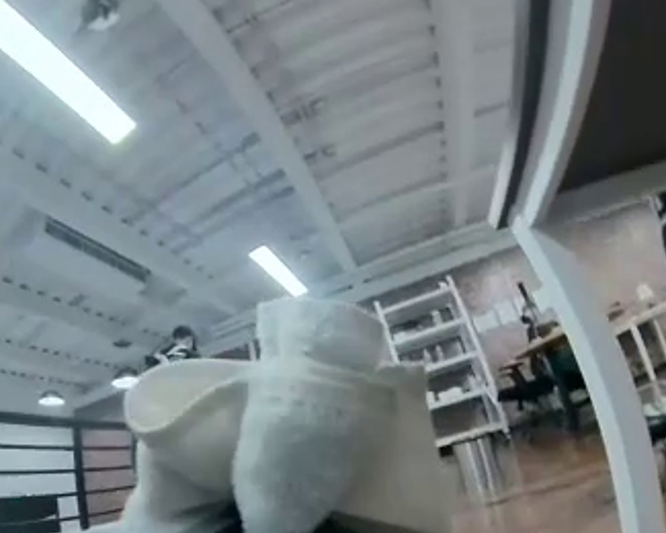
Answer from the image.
[request] Which of point [115, 271] and point [78, 374] is the camera farther from?
[reply] Point [78, 374].
[request] How far into the scene is point [150, 255], counting from the camera? (Unit: meters)
[reply] Approx. 3.19 m.
[request] Looking at this photo, is point [306, 150] farther from the camera than point [527, 281]?
[reply] Nope.
